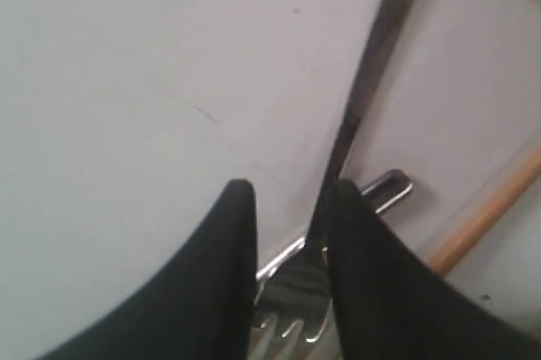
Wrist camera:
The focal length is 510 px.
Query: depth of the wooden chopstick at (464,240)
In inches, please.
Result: 7
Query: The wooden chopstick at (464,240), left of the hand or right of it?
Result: right
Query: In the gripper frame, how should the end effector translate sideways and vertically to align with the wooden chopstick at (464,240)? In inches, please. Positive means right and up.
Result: (2, -1)
